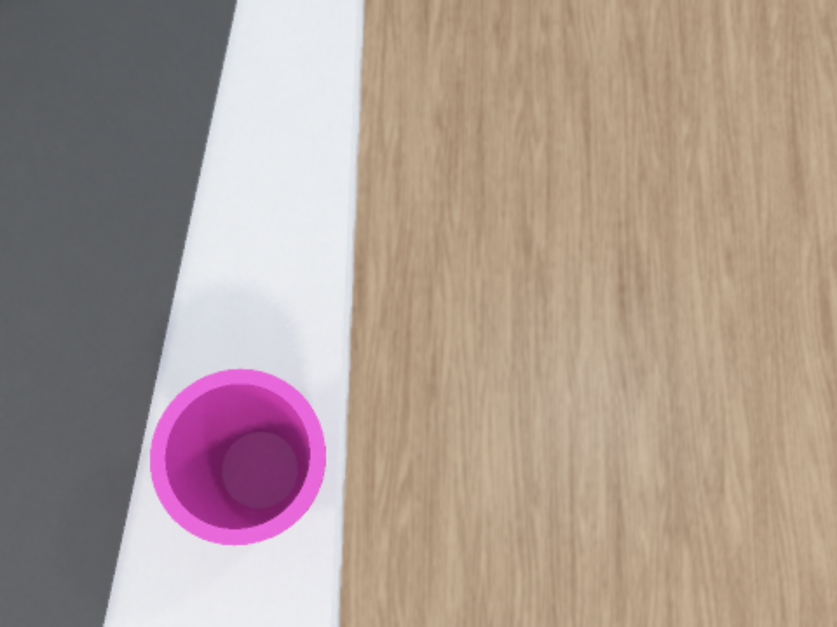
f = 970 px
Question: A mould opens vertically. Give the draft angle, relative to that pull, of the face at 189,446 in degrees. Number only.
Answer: 8

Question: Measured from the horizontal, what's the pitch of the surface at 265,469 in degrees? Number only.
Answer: 0

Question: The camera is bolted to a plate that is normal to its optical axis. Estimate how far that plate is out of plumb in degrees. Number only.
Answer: 76

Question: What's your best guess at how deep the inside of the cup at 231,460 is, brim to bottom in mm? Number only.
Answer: 56

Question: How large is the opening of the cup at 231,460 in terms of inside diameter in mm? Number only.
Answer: 43

